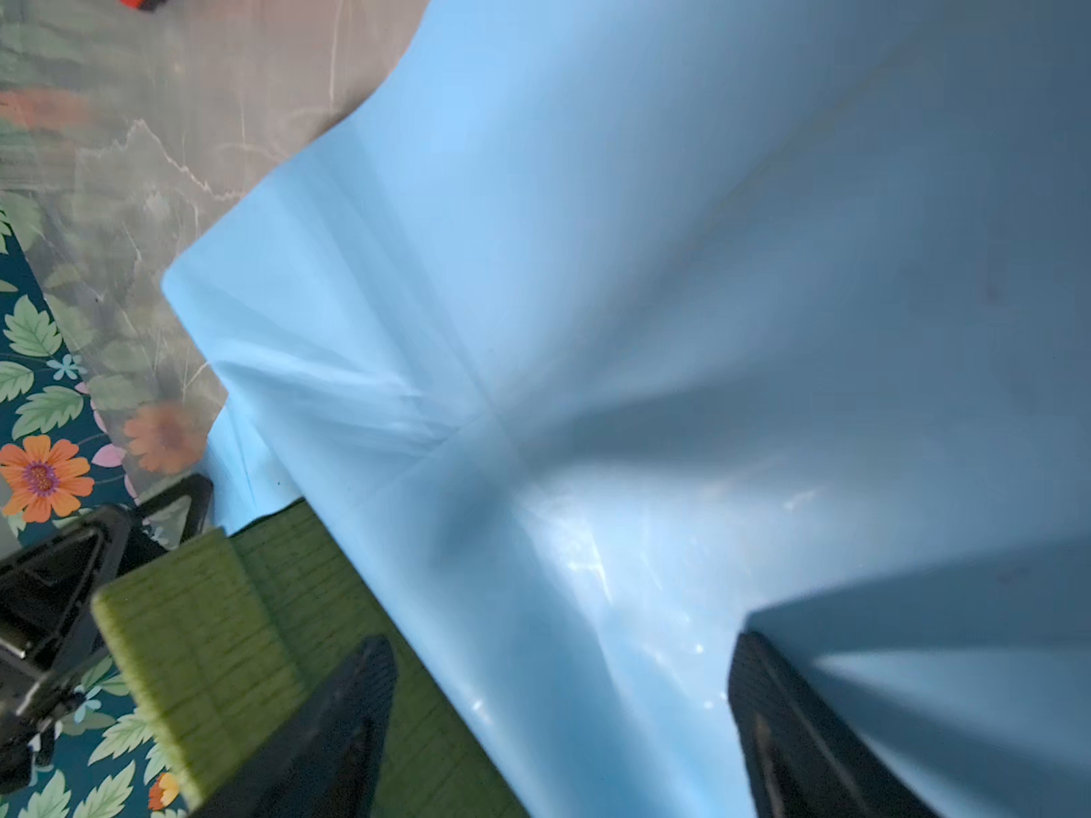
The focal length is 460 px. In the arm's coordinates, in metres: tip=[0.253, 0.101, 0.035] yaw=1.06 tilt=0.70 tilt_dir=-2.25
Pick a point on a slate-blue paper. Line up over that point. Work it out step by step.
Slate-blue paper: at (695, 322)
Where the gripper would land: (608, 595)
Offset right in the picture ≈ 0.015 m
Offset up in the picture ≈ 0.063 m
Picture right, in the arm's axes = (cos(yaw), sin(yaw)) = (cos(1.06), sin(1.06)) = (0.489, 0.872)
Picture up, in the arm's axes = (-sin(yaw), cos(yaw)) = (-0.872, 0.489)
Move = offset right × picture right + offset up × picture up = 0.015 × (0.489, 0.872) + 0.063 × (-0.872, 0.489) = (-0.048, 0.044) m
Target = tip + move = (0.253, 0.101) + (-0.048, 0.044) = (0.205, 0.145) m
Distance to move = √((-0.048)² + 0.044²) = 0.065 m
Lined up already (within 0.02 m)? 0.065 ≥ 0.02, so no
